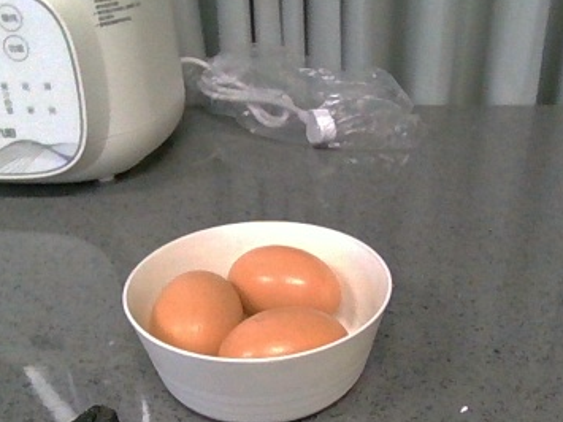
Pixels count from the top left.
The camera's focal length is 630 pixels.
Can you estimate how far the surface at [259, 218] is from the surface at [164, 272]? 161 millimetres.
Can you estimate how far the round white bowl at [260, 372] is from the surface at [333, 348]? 29 millimetres.
Can you estimate how far the surface at [551, 327] is from the surface at [216, 234]? 181 millimetres.
Can you estimate how far the surface at [379, 86] is from the surface at [254, 387]? 427 millimetres.
Report the depth value at the surface at [216, 234]. 326 millimetres.
